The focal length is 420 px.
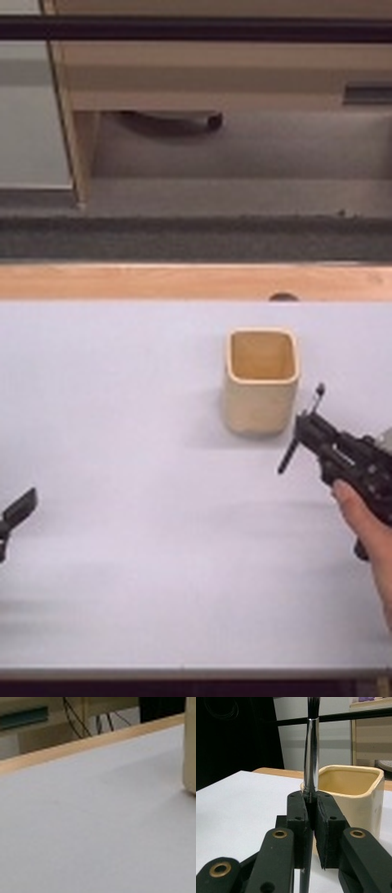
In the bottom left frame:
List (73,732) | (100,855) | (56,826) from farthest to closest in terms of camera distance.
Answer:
(73,732), (56,826), (100,855)

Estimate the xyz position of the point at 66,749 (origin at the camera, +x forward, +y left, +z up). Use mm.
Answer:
(585, 44, 63)

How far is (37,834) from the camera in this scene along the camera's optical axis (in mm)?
336

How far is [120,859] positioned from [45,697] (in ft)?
4.669

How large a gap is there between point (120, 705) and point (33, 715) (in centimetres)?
41.4

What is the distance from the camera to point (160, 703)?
5.035 ft

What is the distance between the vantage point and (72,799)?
0.393 meters

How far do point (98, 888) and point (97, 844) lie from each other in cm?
5.5

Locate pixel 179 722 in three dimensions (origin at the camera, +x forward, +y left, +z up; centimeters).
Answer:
(68.8, -13.4, 11.8)

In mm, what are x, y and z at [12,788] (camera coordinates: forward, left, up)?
(422, 86, 7)

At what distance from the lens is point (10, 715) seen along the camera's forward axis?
1587mm

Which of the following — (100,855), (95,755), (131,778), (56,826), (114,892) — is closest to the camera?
(114,892)

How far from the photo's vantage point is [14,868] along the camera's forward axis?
292 millimetres

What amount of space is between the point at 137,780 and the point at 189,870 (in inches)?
6.51

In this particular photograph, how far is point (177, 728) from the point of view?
1.971 ft

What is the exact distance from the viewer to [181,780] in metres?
0.429

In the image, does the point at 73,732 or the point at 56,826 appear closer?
the point at 56,826

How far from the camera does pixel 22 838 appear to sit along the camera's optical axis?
331 millimetres

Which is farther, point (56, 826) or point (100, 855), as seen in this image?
point (56, 826)

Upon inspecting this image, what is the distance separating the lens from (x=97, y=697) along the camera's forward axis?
69.59 inches

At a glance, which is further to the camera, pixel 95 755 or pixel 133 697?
pixel 133 697

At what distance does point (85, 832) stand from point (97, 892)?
0.258 feet

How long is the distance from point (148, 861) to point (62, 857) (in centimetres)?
6.3
